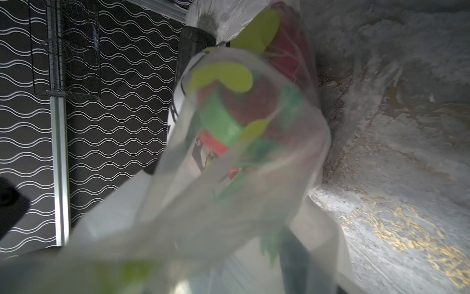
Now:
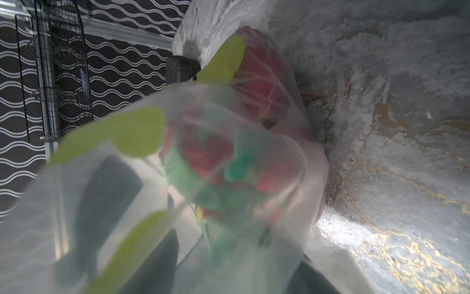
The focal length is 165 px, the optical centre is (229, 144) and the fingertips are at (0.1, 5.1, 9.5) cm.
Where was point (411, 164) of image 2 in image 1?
[408, 140]
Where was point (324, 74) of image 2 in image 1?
[343, 57]
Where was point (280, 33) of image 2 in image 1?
[306, 14]
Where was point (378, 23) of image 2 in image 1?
[402, 12]
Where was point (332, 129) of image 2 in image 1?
[342, 108]
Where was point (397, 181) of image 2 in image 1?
[393, 155]
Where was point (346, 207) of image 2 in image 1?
[344, 179]
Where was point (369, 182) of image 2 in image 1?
[368, 156]
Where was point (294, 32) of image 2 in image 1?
[319, 14]
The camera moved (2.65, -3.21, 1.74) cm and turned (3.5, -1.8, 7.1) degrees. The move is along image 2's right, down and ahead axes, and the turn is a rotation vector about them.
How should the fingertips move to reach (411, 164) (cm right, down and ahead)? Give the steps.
In image 1: (408, 140)
Lens distortion: small
Without the rotation = (408, 140) rotated by (-3.5, 1.8, -7.1) degrees = (418, 127)
Disparity in y = 127 - 164 = -37 px
Pixels from centre = 127 - 144 = -17 px
Depth = (focal length · move down - pixels from centre · move ahead) / disparity = (165 · (-3.21) - (-17) · 1.74) / (-37) = (-529.65 - (-29.58)) / (-37) = -500.07 / (-37) = 13.5 cm
Right of the camera ≈ 15.0 cm
Down from the camera ≈ 1.5 cm
Offset = (right, down, depth) - fingertips = (15.0, 1.5, 13.5) - (0.1, 5.1, 9.5) = (14.9, -3.6, 4.0) cm
Would the fingertips close on that exact spot? no
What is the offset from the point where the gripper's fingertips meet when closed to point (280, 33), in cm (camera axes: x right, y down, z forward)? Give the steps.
In image 1: (306, 14)
Lens distortion: small
Without the rotation = (306, 14) rotated by (-3.5, 1.8, -7.1) degrees = (293, 20)
Disparity in x = 293 - 280 = 13 px
Pixels from centre = 293 - 229 = 64 px
Depth = (focal length · move right - pixels from centre · move ahead) / disparity = (165 · 2.65 - 64 · 1.74) / 13 = (437.25 - 111.36) / 13 = 325.89 / 13 = 25.1 cm
Right of the camera ≈ 7.9 cm
Down from the camera ≈ -15.8 cm
Offset = (right, down, depth) - fingertips = (7.9, -15.8, 25.1) - (0.1, 5.1, 9.5) = (7.8, -20.9, 15.6) cm
Would the fingertips close on that exact spot? no
